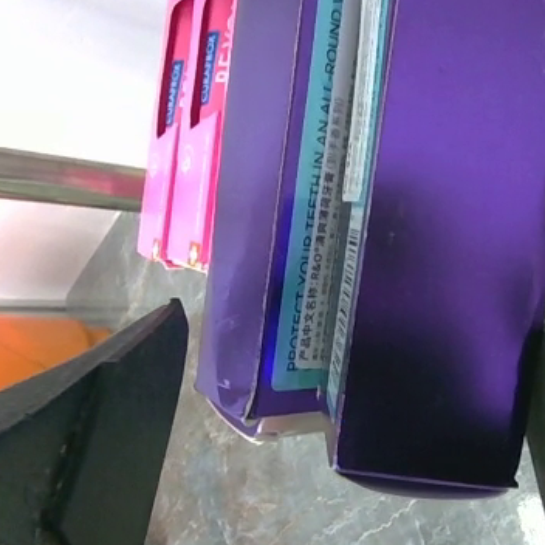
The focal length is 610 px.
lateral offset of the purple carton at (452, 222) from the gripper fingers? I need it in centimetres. 2.2 cm to the right
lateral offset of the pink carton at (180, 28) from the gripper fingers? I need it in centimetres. 7.8 cm to the left
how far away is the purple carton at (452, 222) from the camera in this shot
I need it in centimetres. approximately 12.3 cm
